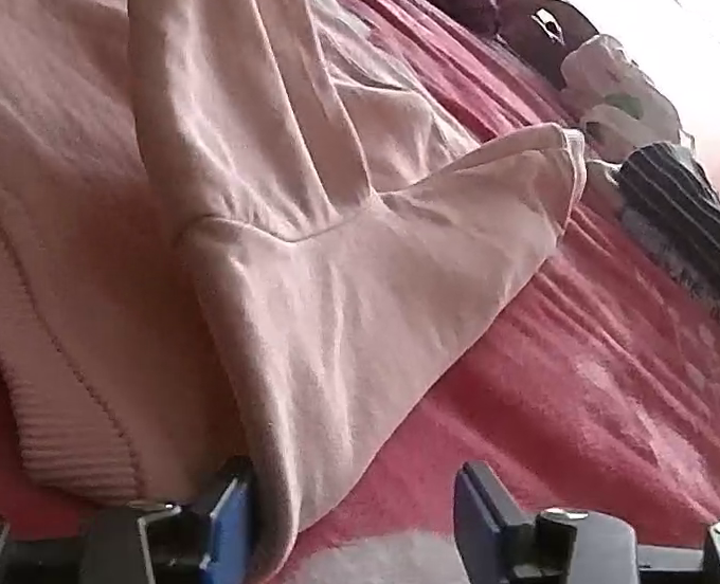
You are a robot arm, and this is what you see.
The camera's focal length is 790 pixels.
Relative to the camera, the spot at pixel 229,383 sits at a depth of 0.161 m.
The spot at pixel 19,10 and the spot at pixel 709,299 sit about 0.458 m from each other.
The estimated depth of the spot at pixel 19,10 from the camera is 0.253 m.
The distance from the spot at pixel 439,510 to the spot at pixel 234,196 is 0.098 m.
